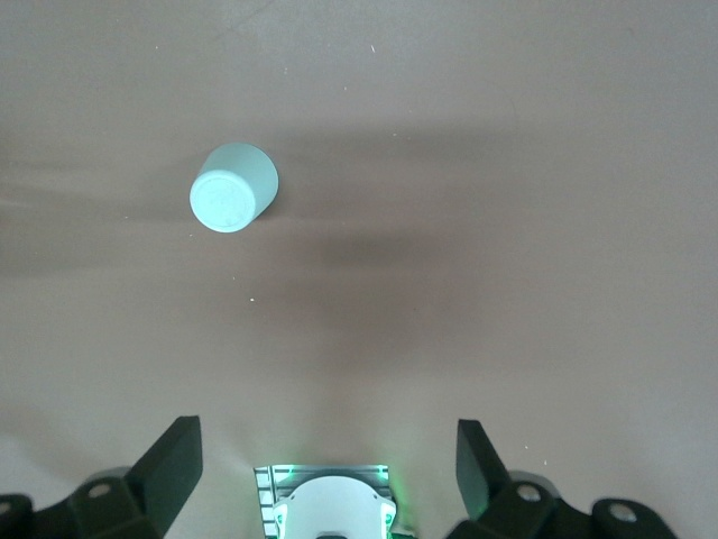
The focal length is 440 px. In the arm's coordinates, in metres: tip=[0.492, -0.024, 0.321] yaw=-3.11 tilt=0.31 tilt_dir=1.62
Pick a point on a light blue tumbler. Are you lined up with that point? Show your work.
Light blue tumbler: at (236, 185)
Going straight down, the gripper lands at: (345, 200)
Gap right in the picture ~ -0.089 m
Gap up in the picture ~ 0.037 m
Picture right, in the arm's axes = (cos(yaw), sin(yaw)) = (cos(-3.11), sin(-3.11)) = (-1.000, -0.032)
Picture up, in the arm's axes = (-sin(yaw), cos(yaw)) = (0.032, -1.000)
Move = gap right * picture right + gap up * picture up = -0.089 * (-1.000, -0.032) + 0.037 * (0.032, -1.000) = (0.090, -0.034) m
New position = tip + move = (0.492, -0.024) + (0.090, -0.034) = (0.582, -0.058) m
Length of the move = sqrt(0.090**2 + (-0.034)**2) = 0.096 m
Lined up (within 0.02 m)? 0.096 >= 0.02, so no
